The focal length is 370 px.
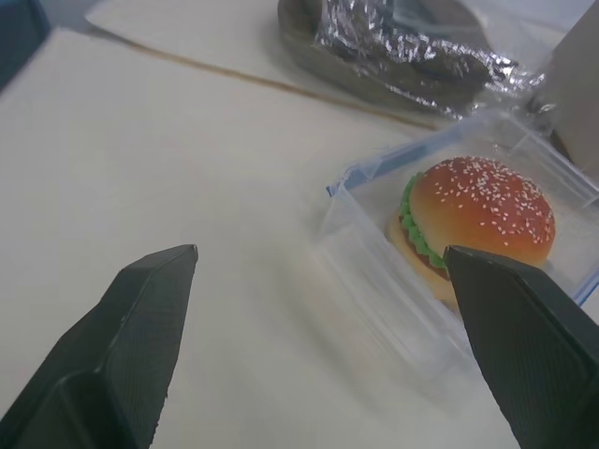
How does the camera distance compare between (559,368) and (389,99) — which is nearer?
(559,368)

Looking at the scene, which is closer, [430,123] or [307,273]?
[307,273]

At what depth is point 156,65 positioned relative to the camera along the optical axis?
0.317 metres

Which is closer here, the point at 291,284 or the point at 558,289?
the point at 558,289

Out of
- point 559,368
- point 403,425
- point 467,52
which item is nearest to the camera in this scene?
point 559,368

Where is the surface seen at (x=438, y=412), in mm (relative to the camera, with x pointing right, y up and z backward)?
(74, -101, -196)

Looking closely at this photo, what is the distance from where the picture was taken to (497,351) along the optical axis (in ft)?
0.244

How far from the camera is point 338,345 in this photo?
20.7cm

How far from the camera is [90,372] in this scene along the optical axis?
55mm

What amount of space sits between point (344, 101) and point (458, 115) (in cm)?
10.8

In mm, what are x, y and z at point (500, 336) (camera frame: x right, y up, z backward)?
(41, -22, -74)

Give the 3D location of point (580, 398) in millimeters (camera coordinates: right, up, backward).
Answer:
(44, -27, -56)

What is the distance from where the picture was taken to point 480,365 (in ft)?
0.264

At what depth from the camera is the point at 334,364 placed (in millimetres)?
201

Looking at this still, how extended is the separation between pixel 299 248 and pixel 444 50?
229mm

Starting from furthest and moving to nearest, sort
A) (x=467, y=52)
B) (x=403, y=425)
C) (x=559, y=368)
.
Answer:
1. (x=467, y=52)
2. (x=403, y=425)
3. (x=559, y=368)

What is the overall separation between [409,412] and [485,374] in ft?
0.440

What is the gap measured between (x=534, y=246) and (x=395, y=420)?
4.89 inches

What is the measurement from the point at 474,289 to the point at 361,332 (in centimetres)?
13.5

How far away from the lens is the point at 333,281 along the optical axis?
228 mm

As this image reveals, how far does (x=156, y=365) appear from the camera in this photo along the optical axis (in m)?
0.072

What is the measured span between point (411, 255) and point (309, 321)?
0.083m

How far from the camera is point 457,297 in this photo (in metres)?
0.096
